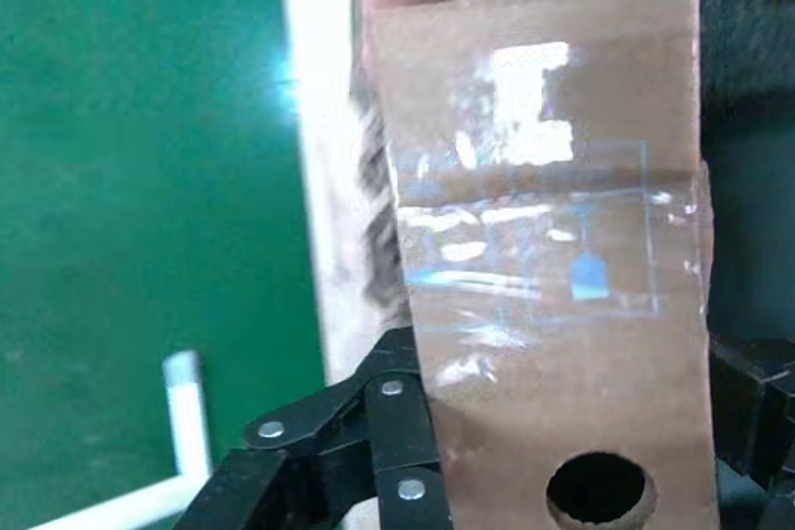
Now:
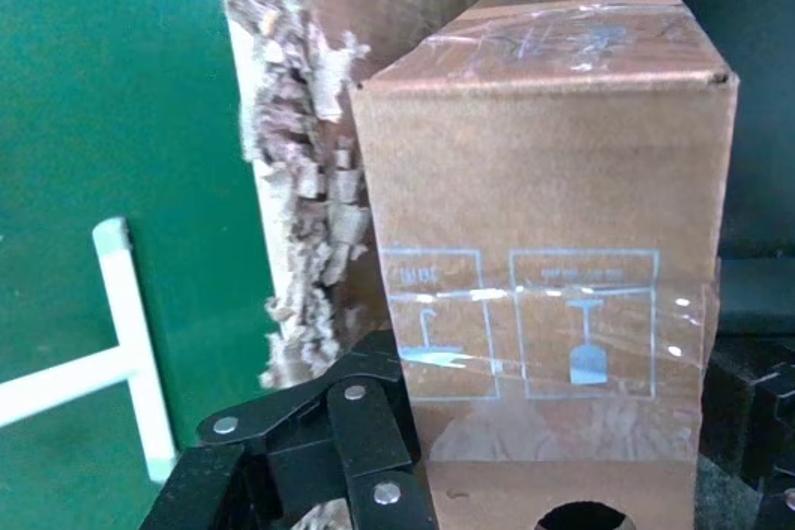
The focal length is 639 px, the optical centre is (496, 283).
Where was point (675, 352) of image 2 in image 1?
moved
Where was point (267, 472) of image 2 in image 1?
on the gripper
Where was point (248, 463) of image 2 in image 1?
on the gripper
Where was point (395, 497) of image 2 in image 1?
on the gripper
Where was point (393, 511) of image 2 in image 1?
on the gripper
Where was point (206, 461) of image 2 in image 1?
on the gripper
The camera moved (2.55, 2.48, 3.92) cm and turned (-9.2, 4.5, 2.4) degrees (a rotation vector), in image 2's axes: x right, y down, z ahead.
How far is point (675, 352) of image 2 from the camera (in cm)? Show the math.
Same point in image 1: it moved, so can't triangulate
Depth ≈ 10.8 cm
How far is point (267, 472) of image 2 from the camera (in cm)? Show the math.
Same point in image 1: it moves with the camera, so can't triangulate
Depth ≈ 11.2 cm
